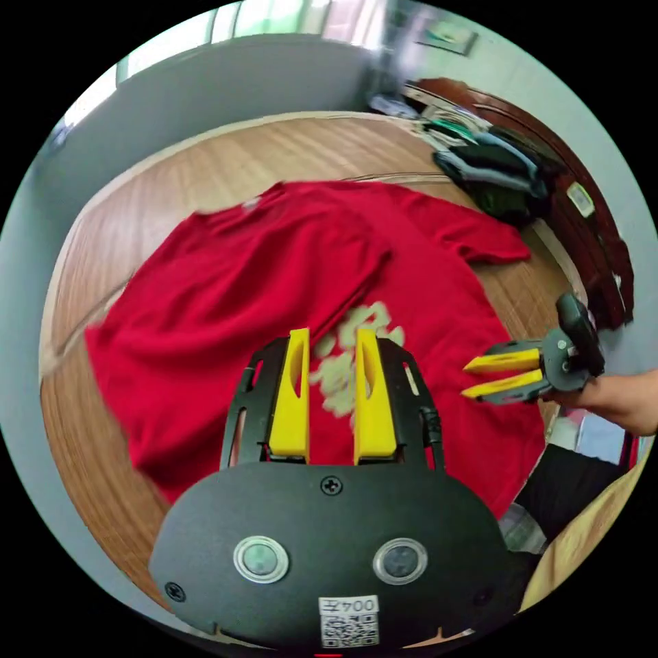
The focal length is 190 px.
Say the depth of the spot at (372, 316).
266 mm.

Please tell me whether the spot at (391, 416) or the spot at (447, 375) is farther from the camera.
Looks like the spot at (447, 375).

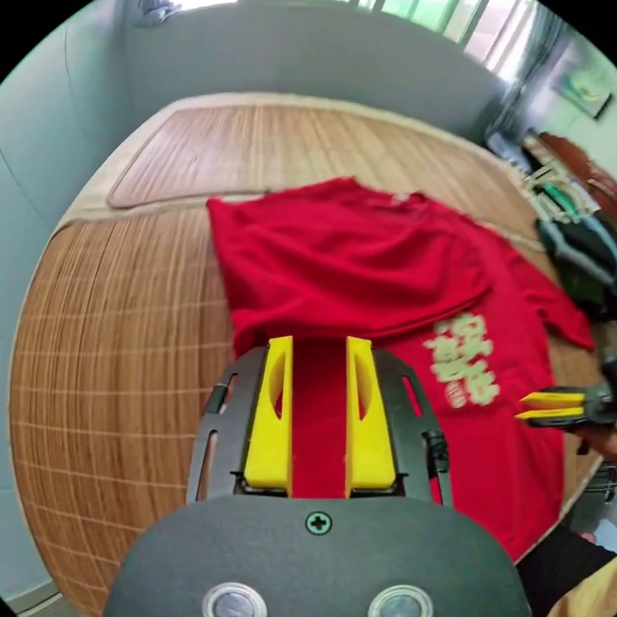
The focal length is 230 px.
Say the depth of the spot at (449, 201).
517 mm.

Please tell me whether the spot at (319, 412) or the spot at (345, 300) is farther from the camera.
Looks like the spot at (345, 300).

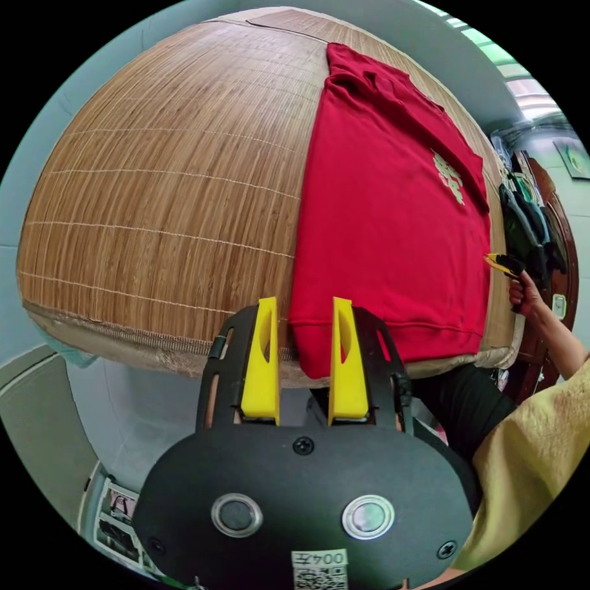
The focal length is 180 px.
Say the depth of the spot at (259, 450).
42 mm.

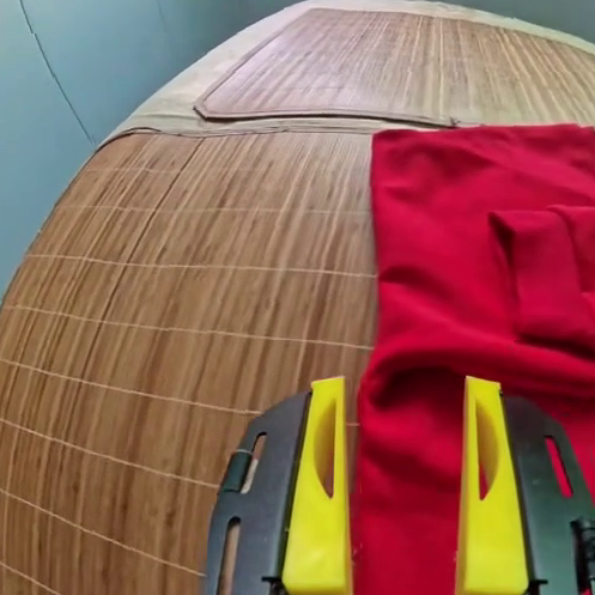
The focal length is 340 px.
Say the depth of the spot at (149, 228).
349 mm.

